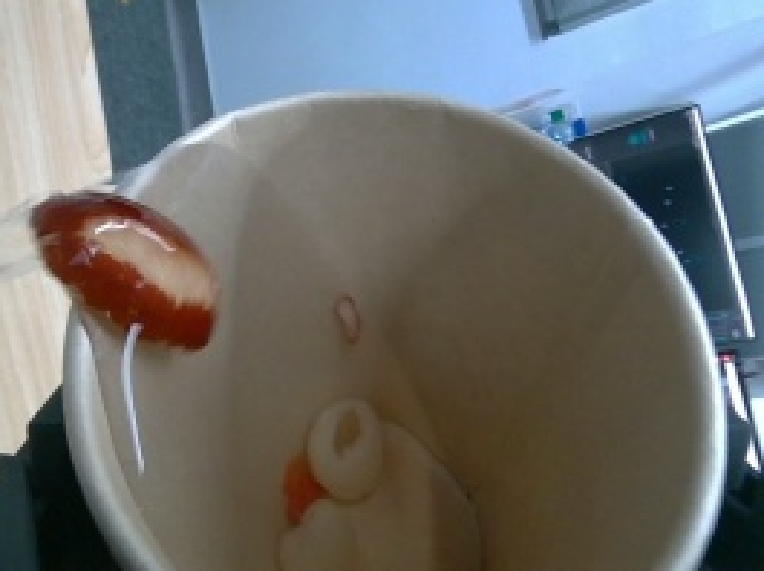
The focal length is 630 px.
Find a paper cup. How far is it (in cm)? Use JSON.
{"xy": [387, 209], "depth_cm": 11.2}
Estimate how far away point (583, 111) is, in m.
1.493
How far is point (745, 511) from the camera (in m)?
0.068
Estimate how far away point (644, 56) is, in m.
1.238
